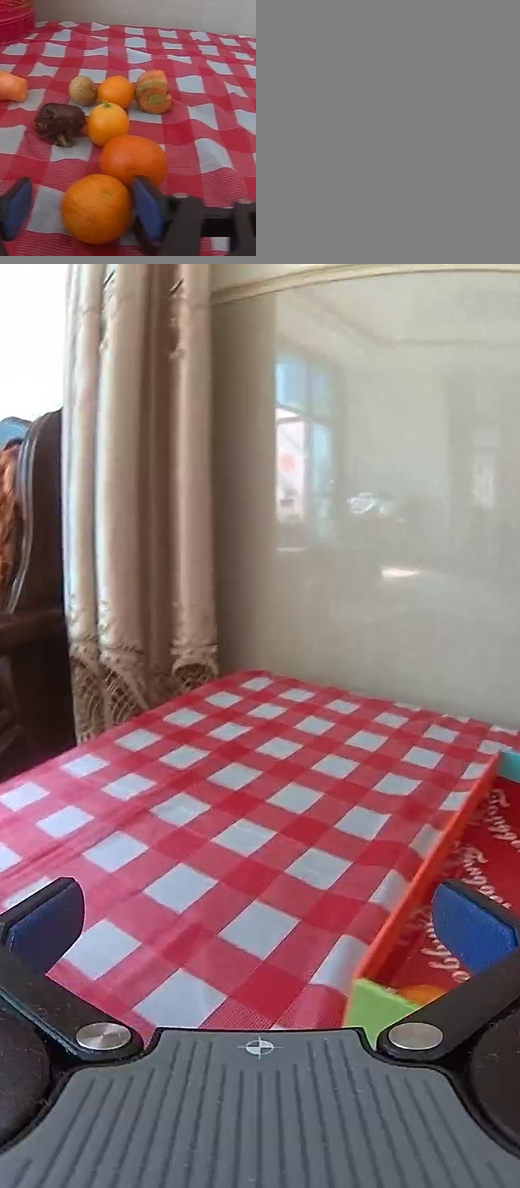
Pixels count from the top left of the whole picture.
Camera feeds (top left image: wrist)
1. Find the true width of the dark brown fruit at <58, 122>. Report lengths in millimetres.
37 millimetres
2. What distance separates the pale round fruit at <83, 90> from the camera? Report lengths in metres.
0.258 metres
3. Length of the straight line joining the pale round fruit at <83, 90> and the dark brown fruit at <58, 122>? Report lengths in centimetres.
5.8 centimetres
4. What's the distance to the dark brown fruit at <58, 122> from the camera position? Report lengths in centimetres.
20.9 centimetres
